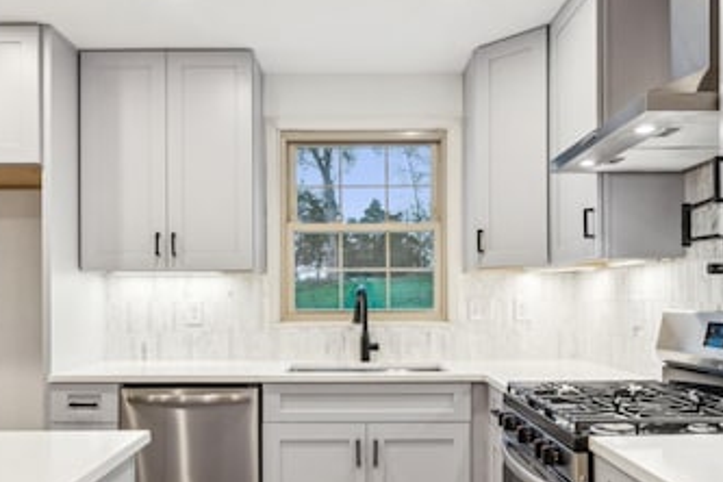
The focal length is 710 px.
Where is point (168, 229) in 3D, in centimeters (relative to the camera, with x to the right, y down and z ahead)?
(-93, -5, 338)

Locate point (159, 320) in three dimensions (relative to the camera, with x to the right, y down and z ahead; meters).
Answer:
(-1.07, 0.42, 3.67)

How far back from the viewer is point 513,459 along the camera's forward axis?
7.64 ft

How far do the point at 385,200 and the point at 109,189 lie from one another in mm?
1438

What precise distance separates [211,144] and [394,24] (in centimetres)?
102

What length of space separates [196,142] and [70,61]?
2.21 ft

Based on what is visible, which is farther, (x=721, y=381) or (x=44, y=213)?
(x=44, y=213)

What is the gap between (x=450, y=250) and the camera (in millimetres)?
3772

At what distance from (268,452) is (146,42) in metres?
1.96

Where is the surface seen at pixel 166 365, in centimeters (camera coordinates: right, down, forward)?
(-98, 63, 348)

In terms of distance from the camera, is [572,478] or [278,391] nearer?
[572,478]

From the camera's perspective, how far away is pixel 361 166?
12.9 feet

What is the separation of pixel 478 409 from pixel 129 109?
7.09 feet

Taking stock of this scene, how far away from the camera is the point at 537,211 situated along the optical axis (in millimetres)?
3112

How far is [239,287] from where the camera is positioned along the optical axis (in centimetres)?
371

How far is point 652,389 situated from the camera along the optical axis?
7.61ft

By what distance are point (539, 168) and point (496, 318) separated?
936mm

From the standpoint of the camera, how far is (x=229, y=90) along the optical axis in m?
3.43

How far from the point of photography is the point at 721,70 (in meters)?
1.74

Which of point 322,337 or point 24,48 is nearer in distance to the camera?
point 24,48

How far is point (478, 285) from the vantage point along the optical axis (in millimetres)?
3734

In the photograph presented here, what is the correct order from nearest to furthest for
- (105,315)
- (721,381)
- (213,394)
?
(721,381), (213,394), (105,315)

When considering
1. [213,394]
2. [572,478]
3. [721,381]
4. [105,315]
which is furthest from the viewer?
[105,315]
